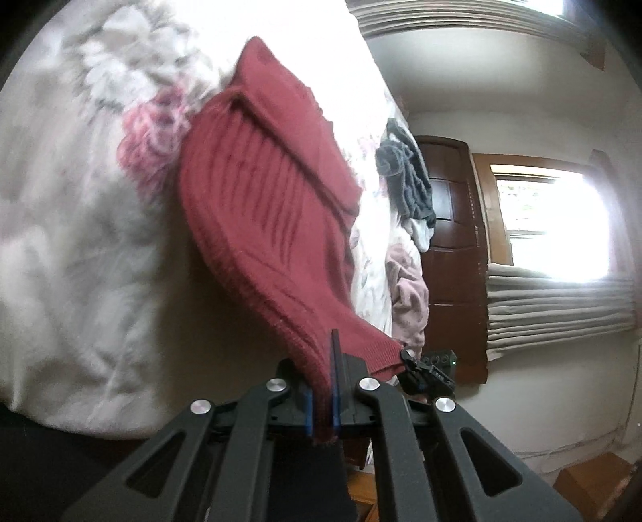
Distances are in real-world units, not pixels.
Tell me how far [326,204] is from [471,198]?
4.888ft

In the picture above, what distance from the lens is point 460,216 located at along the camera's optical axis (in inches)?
56.07

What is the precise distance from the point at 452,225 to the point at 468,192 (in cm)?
33.6

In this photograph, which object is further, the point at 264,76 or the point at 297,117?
the point at 297,117

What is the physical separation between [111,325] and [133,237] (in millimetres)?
73

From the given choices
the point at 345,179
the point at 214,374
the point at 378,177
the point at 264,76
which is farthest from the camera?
the point at 378,177

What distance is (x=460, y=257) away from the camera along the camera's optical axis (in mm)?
1346

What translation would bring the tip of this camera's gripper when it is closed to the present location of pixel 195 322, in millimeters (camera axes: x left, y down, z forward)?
(120, 12, 81)

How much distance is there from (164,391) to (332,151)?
1.779 ft

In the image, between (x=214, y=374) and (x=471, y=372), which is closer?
(x=214, y=374)

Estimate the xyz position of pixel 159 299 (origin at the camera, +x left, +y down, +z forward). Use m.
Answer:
(0.138, 0.023, 0.179)

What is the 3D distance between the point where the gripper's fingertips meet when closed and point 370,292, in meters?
0.631

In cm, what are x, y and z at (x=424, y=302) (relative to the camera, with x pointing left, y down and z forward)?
(-47.3, 13.5, 104.2)

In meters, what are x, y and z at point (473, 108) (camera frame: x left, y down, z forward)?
(-1.495, -1.608, 1.645)

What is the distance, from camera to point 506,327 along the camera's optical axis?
3.613ft

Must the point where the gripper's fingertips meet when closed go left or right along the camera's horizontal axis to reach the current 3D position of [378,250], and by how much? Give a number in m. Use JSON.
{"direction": "right", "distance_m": 0.203}

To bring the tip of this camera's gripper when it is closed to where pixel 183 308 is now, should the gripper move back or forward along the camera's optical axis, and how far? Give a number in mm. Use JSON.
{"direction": "forward", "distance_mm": 70}

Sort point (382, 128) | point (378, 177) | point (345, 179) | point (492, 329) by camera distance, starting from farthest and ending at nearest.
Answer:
1. point (492, 329)
2. point (382, 128)
3. point (378, 177)
4. point (345, 179)

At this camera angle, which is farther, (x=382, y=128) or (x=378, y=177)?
(x=382, y=128)

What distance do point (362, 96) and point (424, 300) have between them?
36.04 inches

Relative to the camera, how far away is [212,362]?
22.7 cm

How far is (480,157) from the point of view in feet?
5.019

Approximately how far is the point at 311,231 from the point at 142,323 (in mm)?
312

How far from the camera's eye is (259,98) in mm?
279

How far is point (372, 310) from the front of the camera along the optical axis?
76.4 centimetres

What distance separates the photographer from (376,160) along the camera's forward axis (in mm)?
861

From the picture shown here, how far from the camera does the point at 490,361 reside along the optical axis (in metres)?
1.172
